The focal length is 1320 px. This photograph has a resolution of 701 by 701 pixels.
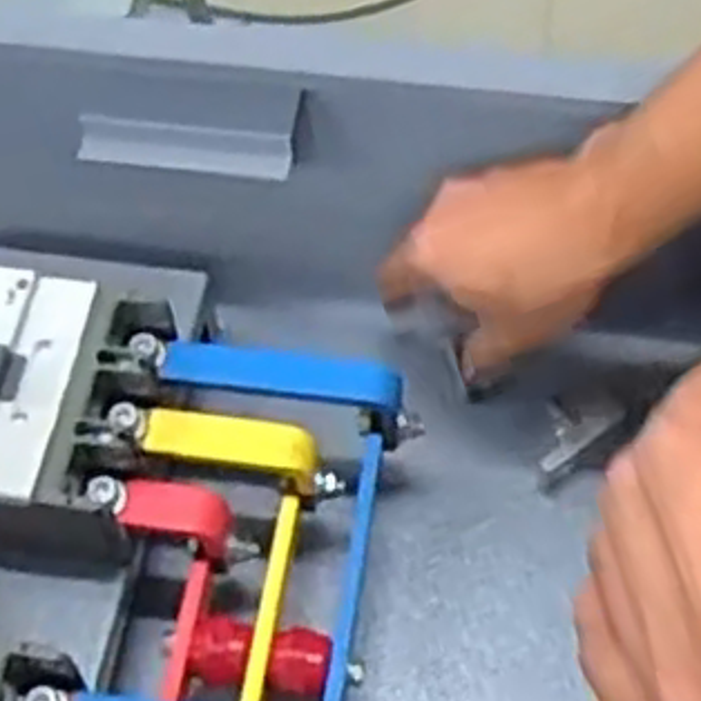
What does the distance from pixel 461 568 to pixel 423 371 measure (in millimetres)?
102

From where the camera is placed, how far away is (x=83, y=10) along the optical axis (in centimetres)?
121.7

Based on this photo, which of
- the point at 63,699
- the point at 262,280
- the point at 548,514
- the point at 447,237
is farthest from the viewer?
the point at 262,280

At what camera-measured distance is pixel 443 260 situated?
21.99 inches

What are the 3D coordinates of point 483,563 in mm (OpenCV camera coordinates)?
(61, 98, 620)

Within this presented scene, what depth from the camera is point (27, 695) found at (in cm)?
50.1

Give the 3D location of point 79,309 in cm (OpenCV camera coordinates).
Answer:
(-11.7, -1.8, 56.6)

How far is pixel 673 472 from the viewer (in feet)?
0.861

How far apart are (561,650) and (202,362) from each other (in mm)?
205

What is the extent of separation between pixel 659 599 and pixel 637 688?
38mm

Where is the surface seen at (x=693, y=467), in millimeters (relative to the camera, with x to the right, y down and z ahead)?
(67, 23, 262)

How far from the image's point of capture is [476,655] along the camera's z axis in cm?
59.9

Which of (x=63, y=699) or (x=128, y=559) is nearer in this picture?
(x=63, y=699)

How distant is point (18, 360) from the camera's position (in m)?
0.552

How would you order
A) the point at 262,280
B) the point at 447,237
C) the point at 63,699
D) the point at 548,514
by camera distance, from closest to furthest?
the point at 63,699 → the point at 447,237 → the point at 548,514 → the point at 262,280

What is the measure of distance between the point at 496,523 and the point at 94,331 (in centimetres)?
21.0

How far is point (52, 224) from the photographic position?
733mm

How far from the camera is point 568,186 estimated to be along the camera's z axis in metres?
0.523

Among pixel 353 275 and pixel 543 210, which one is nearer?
pixel 543 210

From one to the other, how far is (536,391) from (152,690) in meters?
0.230

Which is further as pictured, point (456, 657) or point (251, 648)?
point (456, 657)

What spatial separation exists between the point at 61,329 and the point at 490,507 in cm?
21.9

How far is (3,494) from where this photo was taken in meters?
0.523
